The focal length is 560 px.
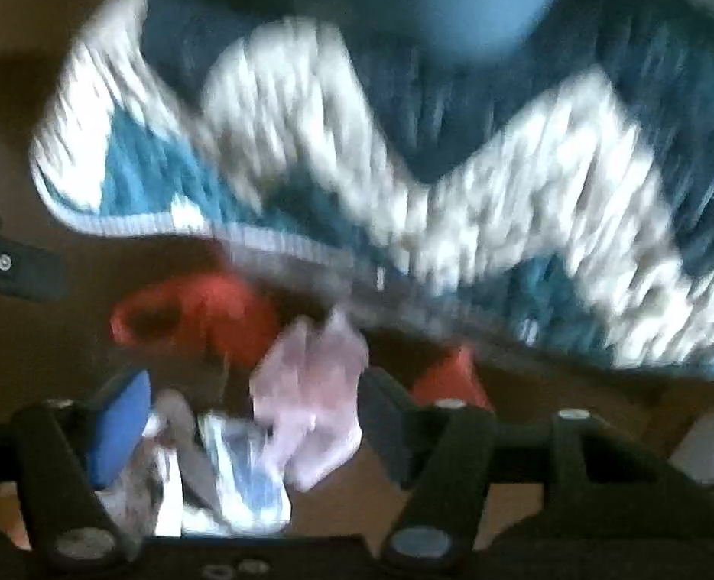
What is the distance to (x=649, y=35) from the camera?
26.3 cm

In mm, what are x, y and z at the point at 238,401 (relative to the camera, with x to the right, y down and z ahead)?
(-118, 115, 569)

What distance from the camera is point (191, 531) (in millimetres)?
464

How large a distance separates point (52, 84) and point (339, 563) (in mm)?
1073

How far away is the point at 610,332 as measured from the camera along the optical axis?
12.67 inches

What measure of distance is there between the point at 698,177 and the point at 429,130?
0.13 m

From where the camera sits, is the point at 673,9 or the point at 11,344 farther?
the point at 11,344

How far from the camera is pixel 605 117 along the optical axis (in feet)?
0.78

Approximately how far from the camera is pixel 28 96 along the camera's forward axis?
0.88 metres

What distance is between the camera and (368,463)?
1.802 feet

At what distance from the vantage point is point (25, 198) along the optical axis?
0.76m

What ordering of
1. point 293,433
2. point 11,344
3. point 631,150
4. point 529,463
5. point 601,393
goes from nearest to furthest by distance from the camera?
1. point 529,463
2. point 631,150
3. point 601,393
4. point 293,433
5. point 11,344

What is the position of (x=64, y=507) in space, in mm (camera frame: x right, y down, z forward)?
(-35, 28, 60)

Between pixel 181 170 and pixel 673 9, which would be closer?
pixel 673 9

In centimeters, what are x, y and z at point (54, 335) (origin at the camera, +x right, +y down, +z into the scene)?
(-38.3, 6.4, 65.7)

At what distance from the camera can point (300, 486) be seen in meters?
0.54

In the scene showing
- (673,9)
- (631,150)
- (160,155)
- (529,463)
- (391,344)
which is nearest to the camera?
(529,463)

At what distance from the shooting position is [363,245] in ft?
1.20

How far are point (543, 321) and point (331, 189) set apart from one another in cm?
15.8

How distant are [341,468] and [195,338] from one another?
0.681 feet

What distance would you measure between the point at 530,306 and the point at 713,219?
0.14 meters

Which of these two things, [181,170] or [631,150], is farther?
[181,170]

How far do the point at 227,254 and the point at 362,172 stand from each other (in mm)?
278
